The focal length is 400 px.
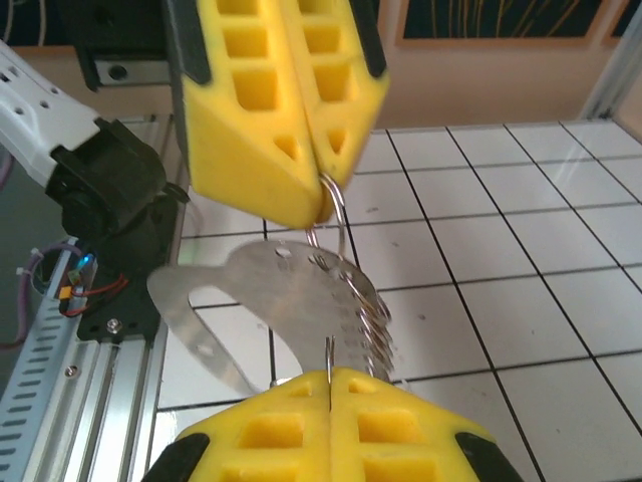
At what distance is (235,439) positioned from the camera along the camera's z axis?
64 mm

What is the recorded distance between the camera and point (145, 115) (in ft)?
2.109

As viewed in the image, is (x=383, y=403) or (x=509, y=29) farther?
(x=509, y=29)

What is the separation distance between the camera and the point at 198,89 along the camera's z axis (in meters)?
0.083

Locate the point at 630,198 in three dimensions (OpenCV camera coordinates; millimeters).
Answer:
(421, -64, 533)

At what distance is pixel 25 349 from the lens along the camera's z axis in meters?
0.362

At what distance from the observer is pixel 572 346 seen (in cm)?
37.9

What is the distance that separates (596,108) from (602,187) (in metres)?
0.273

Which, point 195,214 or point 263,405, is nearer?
point 263,405

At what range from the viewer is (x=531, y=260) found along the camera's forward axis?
1.494 feet

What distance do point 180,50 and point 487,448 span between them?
9.4cm

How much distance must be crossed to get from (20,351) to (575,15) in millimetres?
854

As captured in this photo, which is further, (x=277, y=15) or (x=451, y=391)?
(x=451, y=391)

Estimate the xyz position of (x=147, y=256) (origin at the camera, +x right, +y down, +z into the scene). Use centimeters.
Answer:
(-17.4, 1.1, 39.9)

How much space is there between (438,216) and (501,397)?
0.753 feet

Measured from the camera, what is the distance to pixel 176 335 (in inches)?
14.83

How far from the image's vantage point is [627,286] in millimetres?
430
